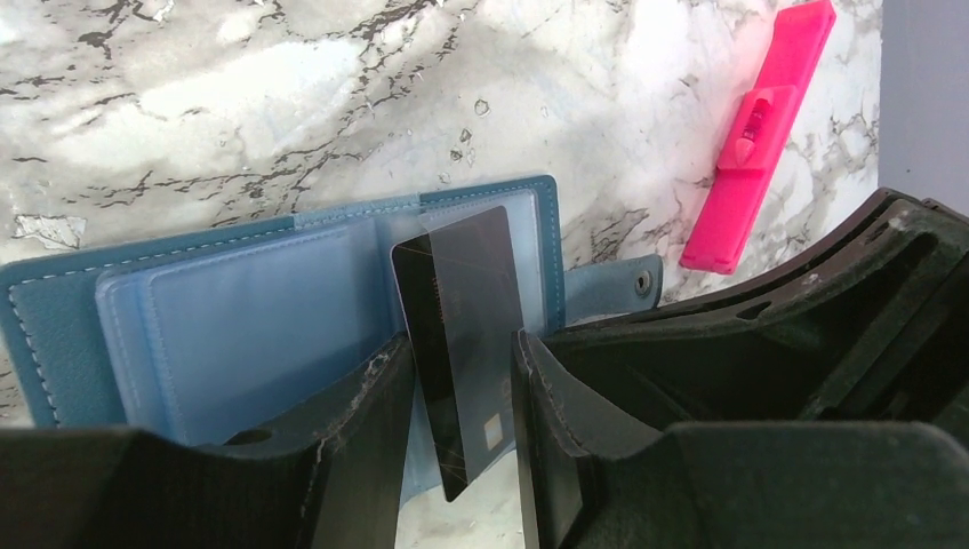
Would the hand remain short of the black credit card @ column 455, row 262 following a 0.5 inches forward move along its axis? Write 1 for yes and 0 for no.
1
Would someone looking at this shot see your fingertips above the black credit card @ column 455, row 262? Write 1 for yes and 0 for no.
0
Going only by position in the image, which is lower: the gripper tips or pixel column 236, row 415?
pixel column 236, row 415
